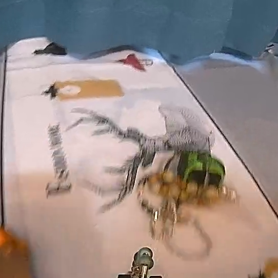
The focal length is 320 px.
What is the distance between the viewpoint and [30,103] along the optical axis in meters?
0.466

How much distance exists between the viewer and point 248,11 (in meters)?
0.625

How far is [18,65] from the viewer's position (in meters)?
0.555

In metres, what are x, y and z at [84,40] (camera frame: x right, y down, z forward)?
(-0.099, -0.185, 0.563)

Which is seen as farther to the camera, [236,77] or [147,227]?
[236,77]

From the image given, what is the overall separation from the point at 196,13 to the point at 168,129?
0.254 meters

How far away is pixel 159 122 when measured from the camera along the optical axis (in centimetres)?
47.2

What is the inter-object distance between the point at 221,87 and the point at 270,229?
328 millimetres

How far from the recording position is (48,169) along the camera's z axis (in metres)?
0.366

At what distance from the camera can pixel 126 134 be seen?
0.437 m

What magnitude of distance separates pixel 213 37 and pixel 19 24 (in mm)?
379

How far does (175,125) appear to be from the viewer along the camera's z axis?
47.1cm

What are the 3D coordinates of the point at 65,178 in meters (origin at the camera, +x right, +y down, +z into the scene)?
(-0.085, 0.044, 0.359)

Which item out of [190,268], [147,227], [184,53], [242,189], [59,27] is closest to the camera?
[190,268]

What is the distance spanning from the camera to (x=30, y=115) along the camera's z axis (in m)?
0.443

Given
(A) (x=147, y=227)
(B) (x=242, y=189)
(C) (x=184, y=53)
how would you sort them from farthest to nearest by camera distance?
(C) (x=184, y=53) > (B) (x=242, y=189) > (A) (x=147, y=227)

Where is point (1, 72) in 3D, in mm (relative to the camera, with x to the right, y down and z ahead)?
(-247, -131, 533)

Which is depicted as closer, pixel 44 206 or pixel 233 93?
pixel 44 206

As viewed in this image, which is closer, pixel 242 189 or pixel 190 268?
pixel 190 268

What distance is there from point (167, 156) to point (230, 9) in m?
0.366

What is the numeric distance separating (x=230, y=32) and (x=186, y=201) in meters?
0.469

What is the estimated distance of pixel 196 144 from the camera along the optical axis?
44.5 cm

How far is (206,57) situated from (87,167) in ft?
1.465
